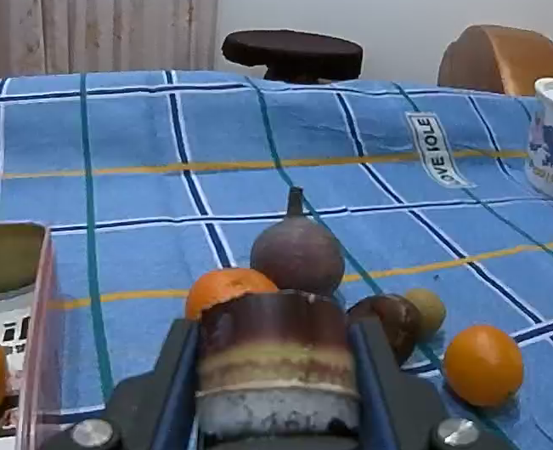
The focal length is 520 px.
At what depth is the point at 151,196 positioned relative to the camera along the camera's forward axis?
36.8cm

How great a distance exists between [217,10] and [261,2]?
0.759 feet

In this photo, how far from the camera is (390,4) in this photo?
2.37 metres

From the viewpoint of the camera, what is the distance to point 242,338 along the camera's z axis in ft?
0.33

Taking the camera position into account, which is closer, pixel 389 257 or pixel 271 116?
pixel 389 257

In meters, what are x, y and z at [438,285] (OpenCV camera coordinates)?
(0.098, 0.037, 0.303)

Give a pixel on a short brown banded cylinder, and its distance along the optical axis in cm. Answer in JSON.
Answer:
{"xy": [276, 367], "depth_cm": 9.5}

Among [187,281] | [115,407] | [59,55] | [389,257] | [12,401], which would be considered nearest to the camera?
[115,407]

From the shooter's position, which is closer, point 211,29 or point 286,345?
point 286,345

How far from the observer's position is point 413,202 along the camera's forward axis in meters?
0.40

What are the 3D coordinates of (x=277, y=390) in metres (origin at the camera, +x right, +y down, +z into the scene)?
(0.000, 0.031, 0.093)

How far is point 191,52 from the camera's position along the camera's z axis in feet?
7.66

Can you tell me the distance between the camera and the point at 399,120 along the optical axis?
472mm

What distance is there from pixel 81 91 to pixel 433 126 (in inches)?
12.91

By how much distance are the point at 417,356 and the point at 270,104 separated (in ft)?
0.89

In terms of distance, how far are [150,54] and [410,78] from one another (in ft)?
4.24

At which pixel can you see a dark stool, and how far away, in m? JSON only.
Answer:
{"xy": [291, 52], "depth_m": 2.005}

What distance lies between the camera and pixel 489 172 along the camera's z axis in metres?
0.48

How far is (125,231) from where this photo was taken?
32.5 centimetres
